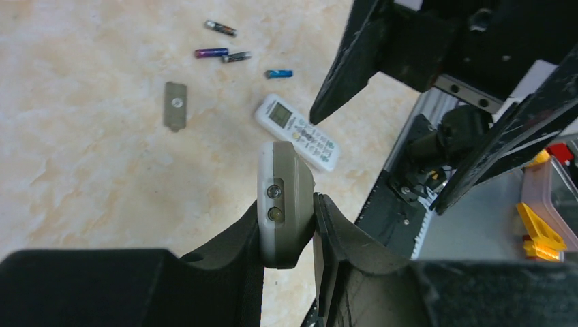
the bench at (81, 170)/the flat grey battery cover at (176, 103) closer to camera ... bench
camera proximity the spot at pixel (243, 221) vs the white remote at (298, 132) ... spot at pixel (243, 221)
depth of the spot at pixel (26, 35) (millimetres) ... 283
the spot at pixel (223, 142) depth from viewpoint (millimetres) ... 360
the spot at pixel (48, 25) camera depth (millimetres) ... 295
